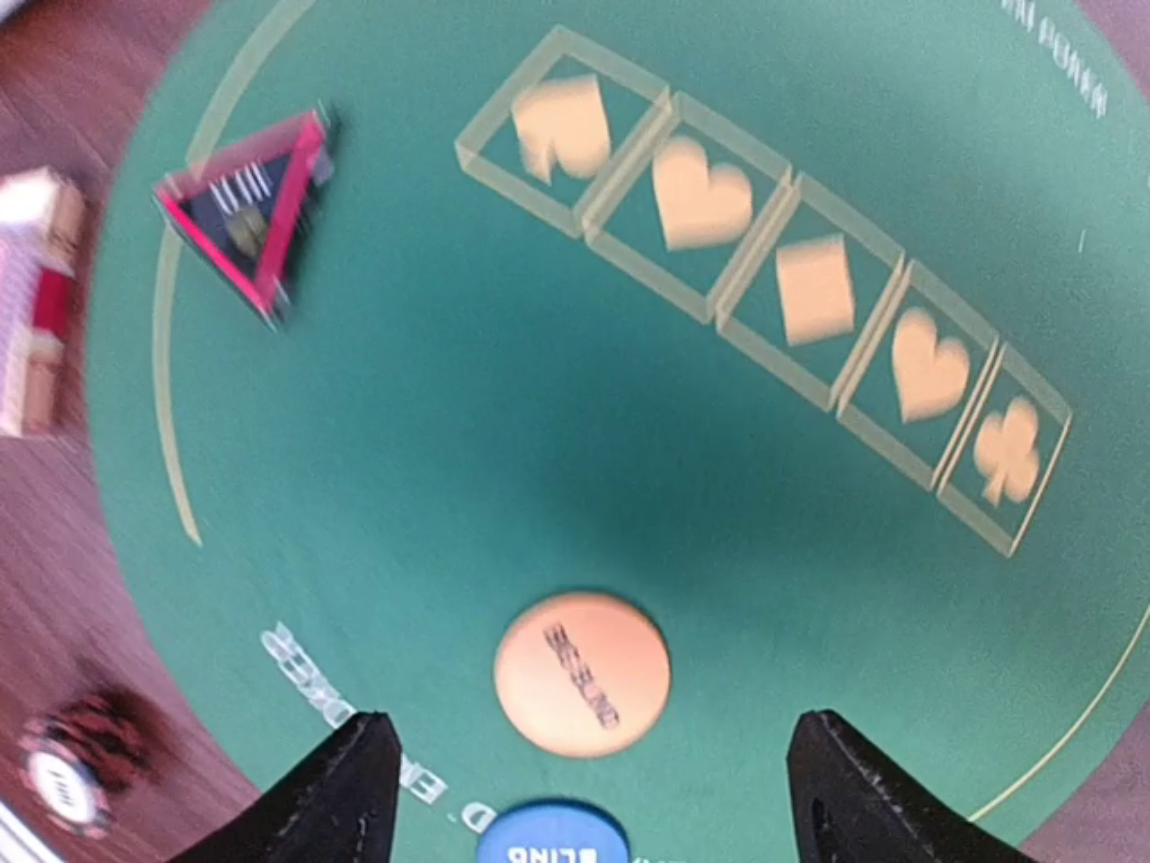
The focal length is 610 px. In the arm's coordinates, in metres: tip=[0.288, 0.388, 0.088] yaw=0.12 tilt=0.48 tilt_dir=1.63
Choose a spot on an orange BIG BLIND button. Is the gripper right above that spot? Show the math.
Orange BIG BLIND button: pixel (581, 664)
Going straight down, the gripper lands at: (584, 638)
Offset right in the image: about -0.001 m
Offset up in the image: about -0.008 m
Image right, in the arm's axes = (cos(yaw), sin(yaw)) = (cos(0.12), sin(0.12)) = (0.993, 0.120)
Image up, in the arm's axes = (-sin(yaw), cos(yaw)) = (-0.120, 0.993)
Move = offset right * image right + offset up * image up = -0.001 * (0.993, 0.120) + (-0.008) * (-0.120, 0.993) = (0.000, -0.008) m
New position = tip + move = (0.288, 0.388) + (0.000, -0.008) = (0.288, 0.380) m
Length of the move = sqrt(0.000^2 + (-0.008)^2) = 0.008 m
Lined up (within 0.02 m)? 0.008 < 0.02, so yes
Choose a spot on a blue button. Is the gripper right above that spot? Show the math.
Blue button: pixel (545, 831)
Going straight down, the gripper lands at: (584, 638)
Offset right in the image: about -0.013 m
Offset up in the image: about -0.067 m
Image right, in the arm's axes = (cos(yaw), sin(yaw)) = (cos(0.12), sin(0.12)) = (0.993, 0.120)
Image up, in the arm's axes = (-sin(yaw), cos(yaw)) = (-0.120, 0.993)
Move = offset right * image right + offset up * image up = -0.013 * (0.993, 0.120) + (-0.067) * (-0.120, 0.993) = (-0.005, -0.068) m
New position = tip + move = (0.288, 0.388) + (-0.005, -0.068) = (0.283, 0.320) m
Length of the move = sqrt((-0.005)^2 + (-0.068)^2) = 0.068 m
Lined up (within 0.02 m)? 0.068 >= 0.02, so no
